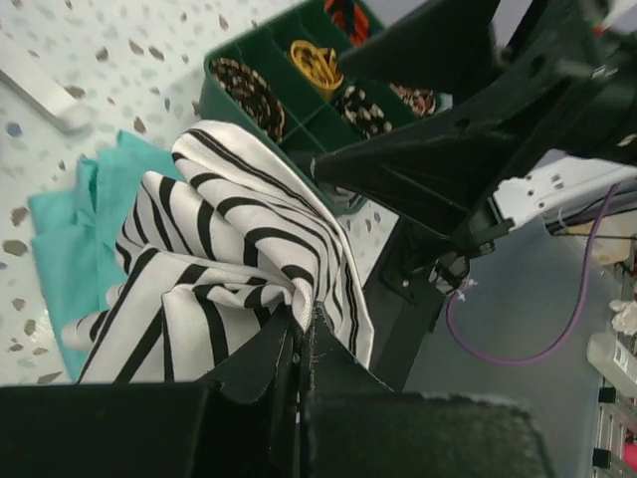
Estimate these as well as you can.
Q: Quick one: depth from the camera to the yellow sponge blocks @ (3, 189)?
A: I don't see the yellow sponge blocks anywhere in the frame.
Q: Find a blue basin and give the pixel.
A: I can't find the blue basin in this picture.
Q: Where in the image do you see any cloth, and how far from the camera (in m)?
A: (229, 269), 0.147 metres
